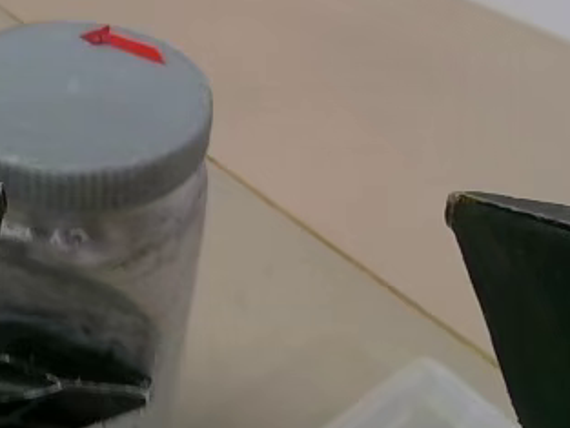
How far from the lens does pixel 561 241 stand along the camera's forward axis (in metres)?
0.083

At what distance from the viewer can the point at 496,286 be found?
0.320 feet

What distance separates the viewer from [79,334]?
12.8 centimetres

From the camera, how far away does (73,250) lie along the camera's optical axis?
116 mm

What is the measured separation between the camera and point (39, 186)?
0.354 ft

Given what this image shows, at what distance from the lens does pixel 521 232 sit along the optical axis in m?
0.090

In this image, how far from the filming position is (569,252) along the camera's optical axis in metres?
0.081

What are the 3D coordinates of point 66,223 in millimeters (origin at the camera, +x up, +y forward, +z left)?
(-2, 112, 35)

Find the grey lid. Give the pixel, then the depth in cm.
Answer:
(73, 112), 11.7 cm

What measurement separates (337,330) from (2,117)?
228 millimetres

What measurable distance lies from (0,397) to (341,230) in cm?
26.5

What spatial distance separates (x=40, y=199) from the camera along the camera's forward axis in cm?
10.9

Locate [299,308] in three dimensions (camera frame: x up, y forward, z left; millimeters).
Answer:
(-41, 327, -5)
